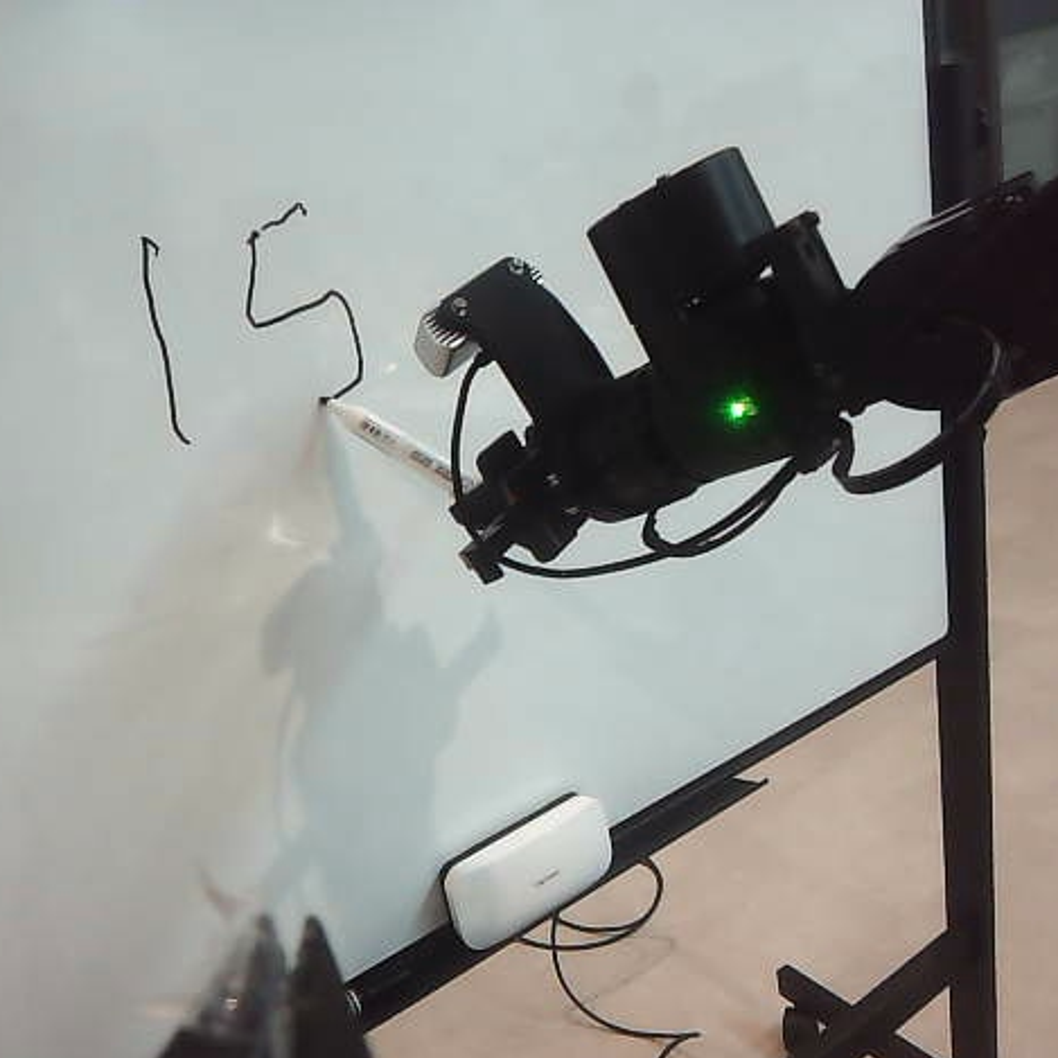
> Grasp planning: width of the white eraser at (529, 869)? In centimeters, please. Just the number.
6.5
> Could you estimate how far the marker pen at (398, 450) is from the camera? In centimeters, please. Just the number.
60.1
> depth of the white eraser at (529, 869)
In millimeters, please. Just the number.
687
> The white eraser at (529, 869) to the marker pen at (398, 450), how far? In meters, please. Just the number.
0.300
